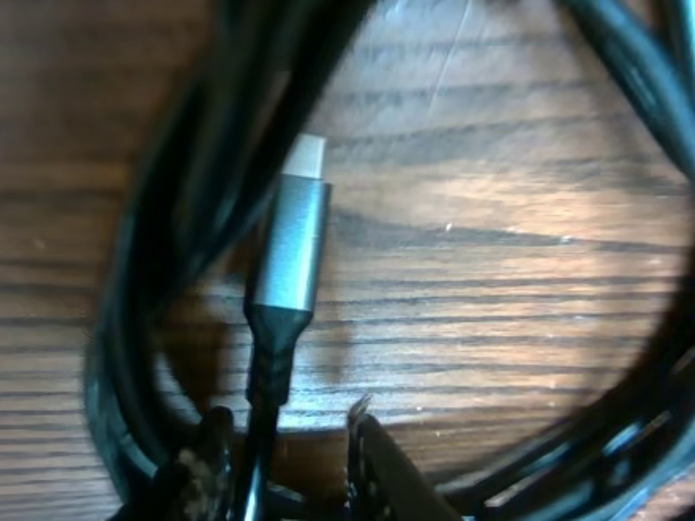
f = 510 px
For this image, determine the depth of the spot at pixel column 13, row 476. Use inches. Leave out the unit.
3.9
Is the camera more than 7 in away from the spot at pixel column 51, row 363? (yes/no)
No.
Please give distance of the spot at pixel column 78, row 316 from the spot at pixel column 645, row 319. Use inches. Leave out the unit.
4.5
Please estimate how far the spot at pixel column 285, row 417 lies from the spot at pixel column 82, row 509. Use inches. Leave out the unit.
2.0
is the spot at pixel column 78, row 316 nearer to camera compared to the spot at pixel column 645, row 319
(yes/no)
Yes.
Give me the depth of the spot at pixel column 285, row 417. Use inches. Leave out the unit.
4.2
